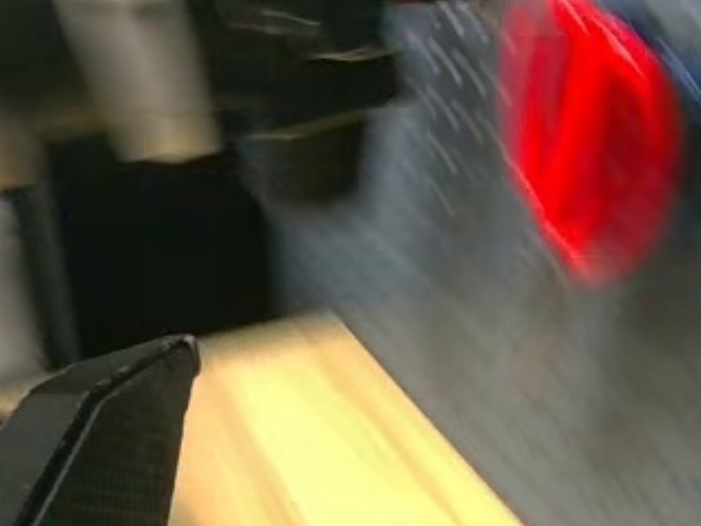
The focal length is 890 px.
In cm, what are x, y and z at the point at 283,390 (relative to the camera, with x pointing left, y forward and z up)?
(4.3, 58.1, -8.3)

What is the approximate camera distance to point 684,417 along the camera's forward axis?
0.31m

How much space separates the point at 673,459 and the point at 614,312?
0.06 meters

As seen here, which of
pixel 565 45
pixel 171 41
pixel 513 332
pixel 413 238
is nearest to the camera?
pixel 171 41

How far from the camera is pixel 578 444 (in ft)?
1.25

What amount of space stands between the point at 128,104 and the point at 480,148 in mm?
291

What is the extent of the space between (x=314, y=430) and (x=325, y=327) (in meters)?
0.14

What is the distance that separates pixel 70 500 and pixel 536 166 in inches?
9.93

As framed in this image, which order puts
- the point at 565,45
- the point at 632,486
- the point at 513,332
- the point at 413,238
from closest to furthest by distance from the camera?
the point at 565,45 → the point at 632,486 → the point at 513,332 → the point at 413,238

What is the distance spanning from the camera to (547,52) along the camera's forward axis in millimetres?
290

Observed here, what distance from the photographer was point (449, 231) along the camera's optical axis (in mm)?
458

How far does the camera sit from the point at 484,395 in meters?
0.46

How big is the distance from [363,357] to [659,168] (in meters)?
0.36

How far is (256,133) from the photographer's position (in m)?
0.14

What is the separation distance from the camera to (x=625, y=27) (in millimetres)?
303

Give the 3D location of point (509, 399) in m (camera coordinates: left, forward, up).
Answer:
(-0.079, 0.433, -0.068)

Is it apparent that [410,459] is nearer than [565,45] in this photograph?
No

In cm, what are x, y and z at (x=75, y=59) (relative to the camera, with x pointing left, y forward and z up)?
(4.0, 13.2, 3.0)

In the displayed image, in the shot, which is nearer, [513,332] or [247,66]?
[247,66]

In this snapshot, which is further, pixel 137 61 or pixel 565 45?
pixel 565 45

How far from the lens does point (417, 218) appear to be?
0.49 metres

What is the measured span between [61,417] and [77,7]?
71 mm

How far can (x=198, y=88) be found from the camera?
134 millimetres
